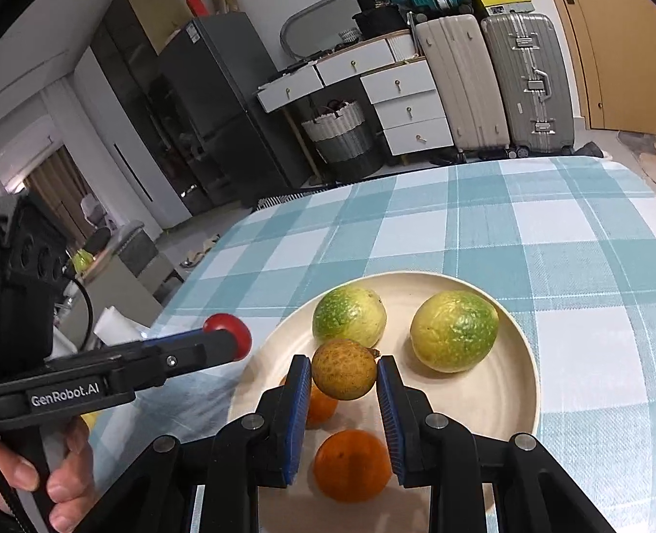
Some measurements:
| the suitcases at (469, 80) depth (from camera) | 1.118 m |
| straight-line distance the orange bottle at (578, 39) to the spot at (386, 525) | Not in this picture |
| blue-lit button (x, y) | Not visible |
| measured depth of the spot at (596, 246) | 0.182 m |
